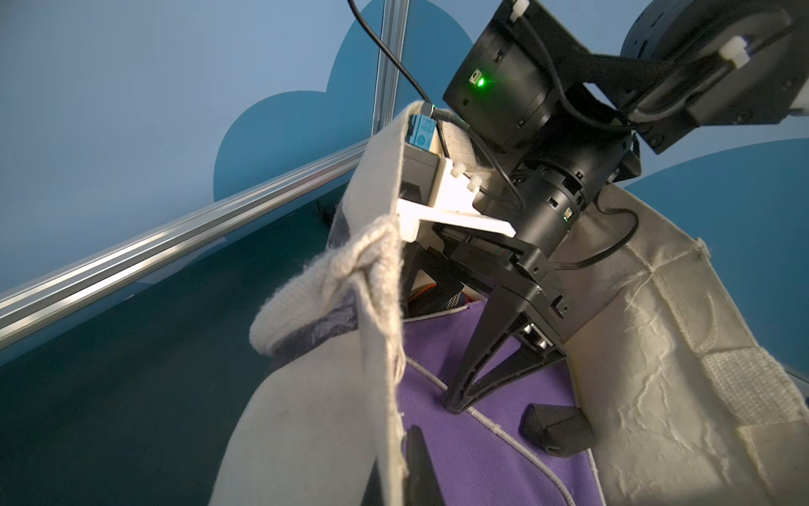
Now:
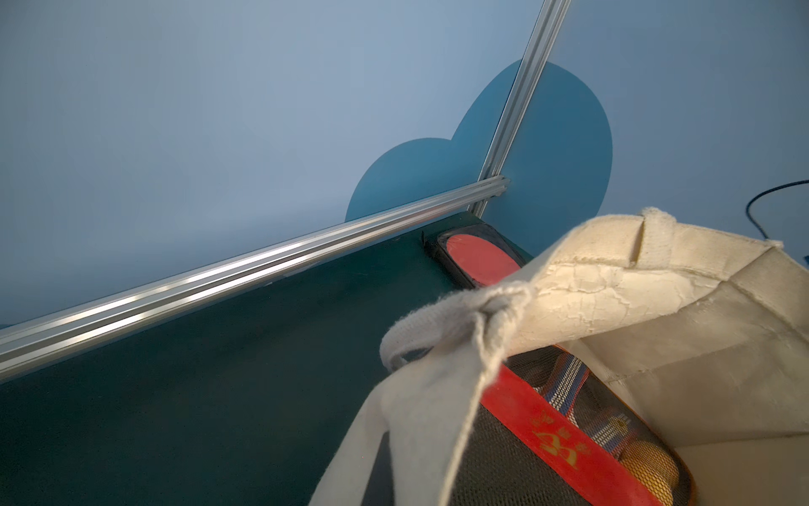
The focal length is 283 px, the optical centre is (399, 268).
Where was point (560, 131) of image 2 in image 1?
[439, 71]
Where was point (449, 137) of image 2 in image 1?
[322, 86]
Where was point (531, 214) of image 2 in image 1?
hidden
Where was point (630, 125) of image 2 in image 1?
hidden
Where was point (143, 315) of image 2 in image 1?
out of view
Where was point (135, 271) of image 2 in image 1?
out of view
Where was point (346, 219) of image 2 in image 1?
[216, 198]
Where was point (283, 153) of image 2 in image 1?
[79, 125]
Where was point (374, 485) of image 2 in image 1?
on the gripper
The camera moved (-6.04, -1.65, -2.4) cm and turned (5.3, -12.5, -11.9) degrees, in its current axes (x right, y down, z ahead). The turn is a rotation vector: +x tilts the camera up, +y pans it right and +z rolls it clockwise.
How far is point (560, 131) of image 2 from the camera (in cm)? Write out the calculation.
Same point in image 1: (439, 71)
Lens distortion: small, but non-square pixels can throw off triangulation
Depth by eye: about 58.5 cm
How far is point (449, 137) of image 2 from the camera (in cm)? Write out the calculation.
Same point in image 1: (322, 86)
Lens distortion: small, but non-square pixels can throw off triangulation
Depth by eye: about 55.3 cm
